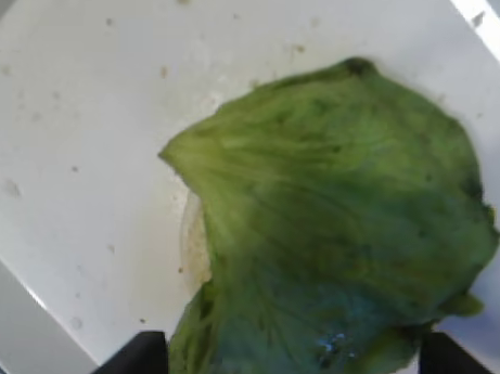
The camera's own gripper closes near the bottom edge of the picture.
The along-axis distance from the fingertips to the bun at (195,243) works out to 65 millimeters.
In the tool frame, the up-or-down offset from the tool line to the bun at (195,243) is 4 millimeters up.
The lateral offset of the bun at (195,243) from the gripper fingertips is 33 millimeters left.
